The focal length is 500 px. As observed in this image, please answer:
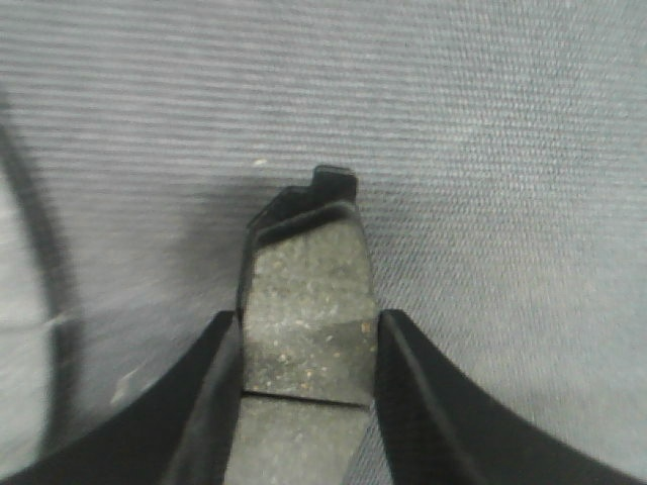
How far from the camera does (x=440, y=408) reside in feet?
0.24

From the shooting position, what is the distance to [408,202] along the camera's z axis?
0.478ft

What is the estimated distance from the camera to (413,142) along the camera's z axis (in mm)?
142

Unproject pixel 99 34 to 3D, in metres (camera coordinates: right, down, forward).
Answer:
(-0.052, -0.046, 0.124)

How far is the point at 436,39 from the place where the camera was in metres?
0.14

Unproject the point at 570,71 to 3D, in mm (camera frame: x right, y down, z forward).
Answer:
(75, -43, 146)

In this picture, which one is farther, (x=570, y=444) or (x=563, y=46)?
(x=570, y=444)

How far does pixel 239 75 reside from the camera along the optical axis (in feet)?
0.43

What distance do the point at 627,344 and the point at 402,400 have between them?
0.12 m

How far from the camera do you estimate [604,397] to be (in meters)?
0.17

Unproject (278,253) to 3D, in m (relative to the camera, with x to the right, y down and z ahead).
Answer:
(-0.007, 0.007, 0.109)

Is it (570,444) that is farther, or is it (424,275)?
(570,444)

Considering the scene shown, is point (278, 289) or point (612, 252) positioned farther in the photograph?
point (612, 252)

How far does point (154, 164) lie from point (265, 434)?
7.3 centimetres

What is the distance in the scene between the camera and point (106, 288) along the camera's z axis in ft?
0.45

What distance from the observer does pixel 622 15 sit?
14.5 cm

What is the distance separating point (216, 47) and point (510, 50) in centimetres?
8.1

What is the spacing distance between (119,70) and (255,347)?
0.252ft

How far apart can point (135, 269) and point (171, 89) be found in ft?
0.16

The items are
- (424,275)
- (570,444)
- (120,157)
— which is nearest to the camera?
(120,157)

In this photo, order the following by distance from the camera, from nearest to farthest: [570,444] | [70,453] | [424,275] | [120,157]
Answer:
[70,453], [120,157], [424,275], [570,444]

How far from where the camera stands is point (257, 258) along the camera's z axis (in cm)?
10.9

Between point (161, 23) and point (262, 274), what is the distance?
0.07m
